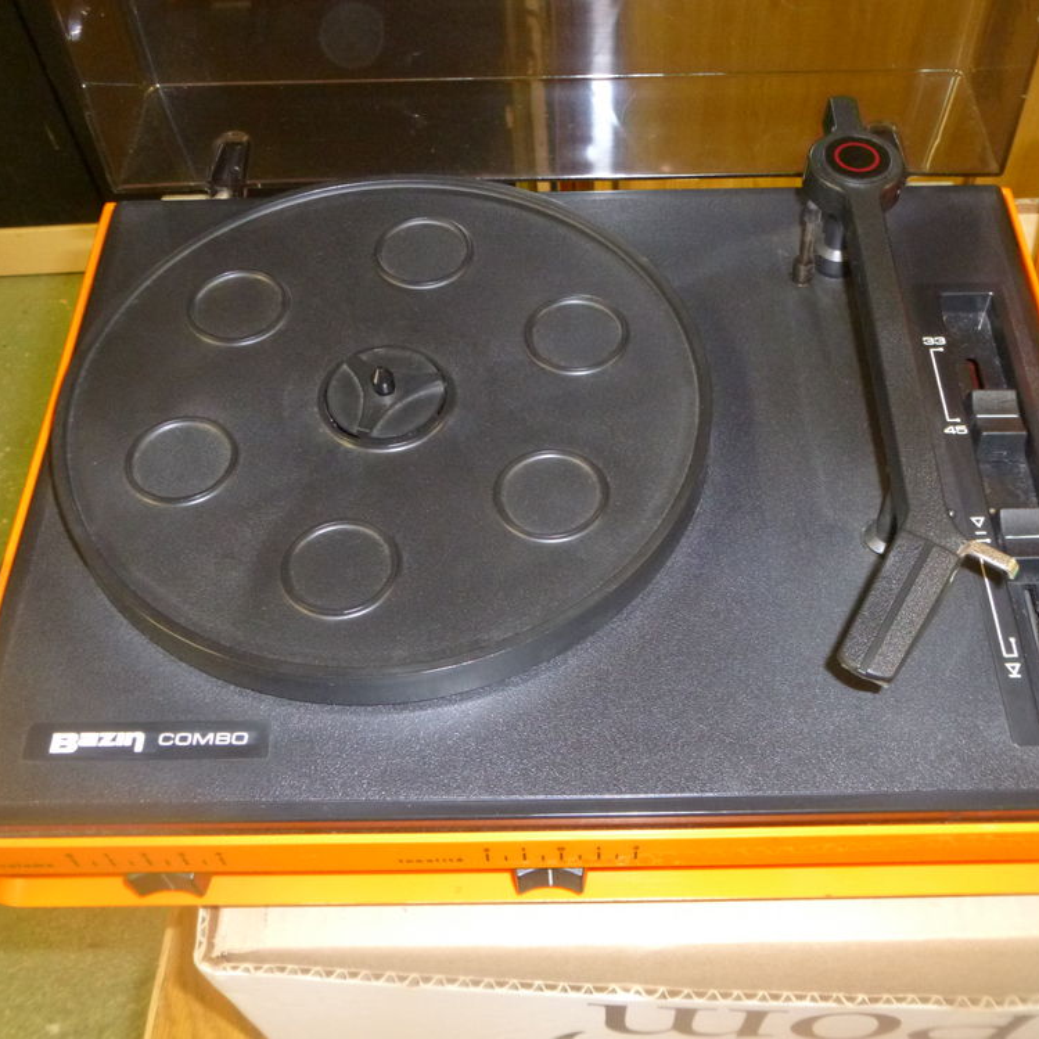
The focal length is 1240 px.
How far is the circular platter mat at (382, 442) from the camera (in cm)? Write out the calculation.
Endpoints: (50, 442), (705, 442)
Physical size: about 21.9 cm
Size in pixels = 705 - 50 = 655 px
Depth = focal length * physical size / size in pixels = 1240 * 21.9 / 655 = 41.5 cm
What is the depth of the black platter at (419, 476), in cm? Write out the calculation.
Endpoints: (51, 443), (705, 443)
Physical size: about 21.8 cm
Size in pixels = 705 - 51 = 654 px
Depth = focal length * physical size / size in pixels = 1240 * 21.8 / 654 = 41.3 cm
